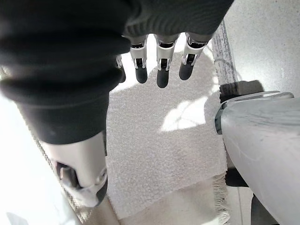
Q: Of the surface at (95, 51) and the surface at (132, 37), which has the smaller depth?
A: the surface at (95, 51)
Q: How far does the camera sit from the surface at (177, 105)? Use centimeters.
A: 49.2 cm
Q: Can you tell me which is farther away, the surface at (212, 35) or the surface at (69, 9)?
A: the surface at (212, 35)
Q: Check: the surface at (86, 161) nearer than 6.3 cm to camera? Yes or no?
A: no
